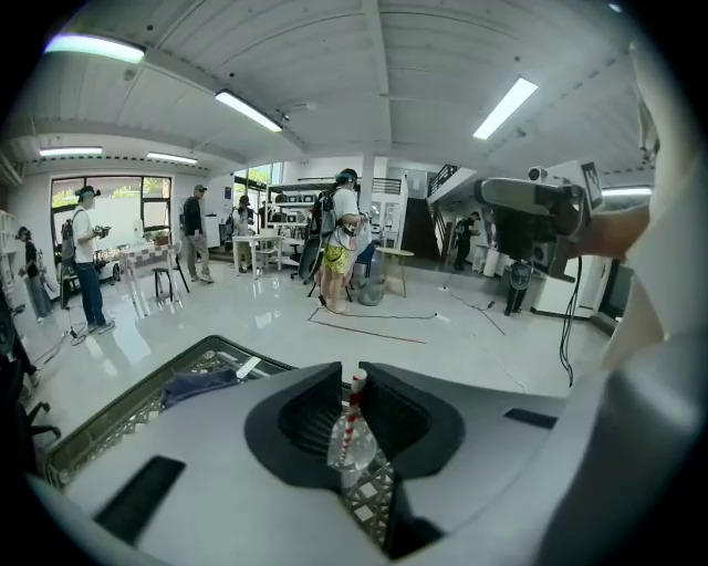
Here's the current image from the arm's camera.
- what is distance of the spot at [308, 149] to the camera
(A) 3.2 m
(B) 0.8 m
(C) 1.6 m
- (A)
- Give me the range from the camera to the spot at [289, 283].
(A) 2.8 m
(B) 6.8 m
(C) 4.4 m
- (A)
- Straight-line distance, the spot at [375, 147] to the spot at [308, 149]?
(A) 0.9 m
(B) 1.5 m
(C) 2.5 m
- (B)
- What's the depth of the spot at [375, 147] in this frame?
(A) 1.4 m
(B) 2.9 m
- (B)
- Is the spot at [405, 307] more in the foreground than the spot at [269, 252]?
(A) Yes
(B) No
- (A)
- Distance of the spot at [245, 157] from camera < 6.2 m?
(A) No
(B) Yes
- (B)
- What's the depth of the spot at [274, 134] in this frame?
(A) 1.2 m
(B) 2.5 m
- (B)
